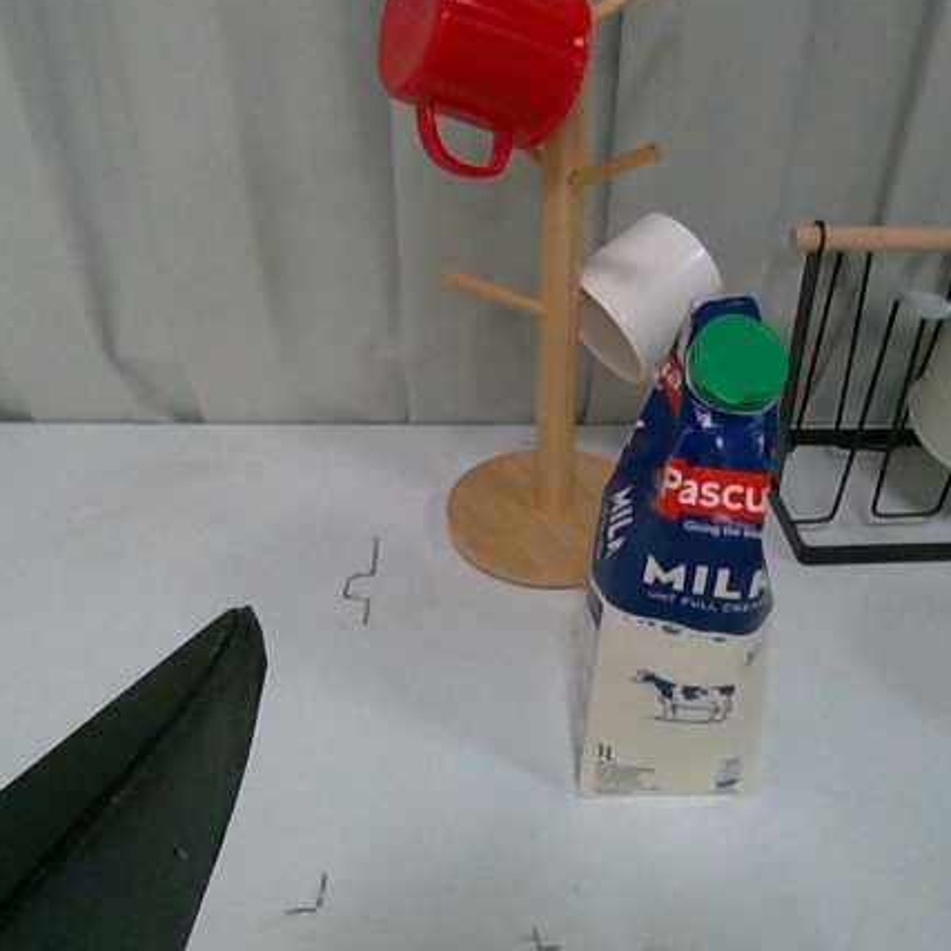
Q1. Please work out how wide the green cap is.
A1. around 32 mm

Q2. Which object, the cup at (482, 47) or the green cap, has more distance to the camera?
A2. the cup

